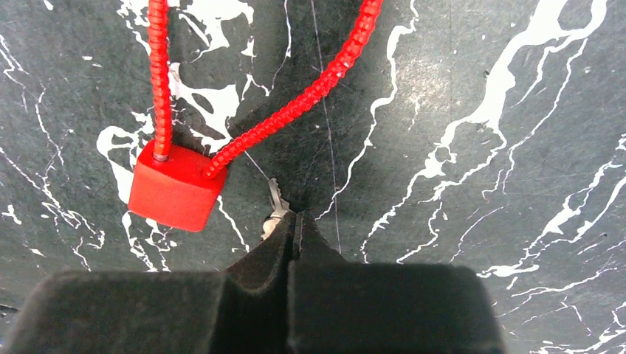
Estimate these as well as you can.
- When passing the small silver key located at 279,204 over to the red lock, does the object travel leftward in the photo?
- yes
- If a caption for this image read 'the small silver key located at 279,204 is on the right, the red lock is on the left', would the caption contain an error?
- no
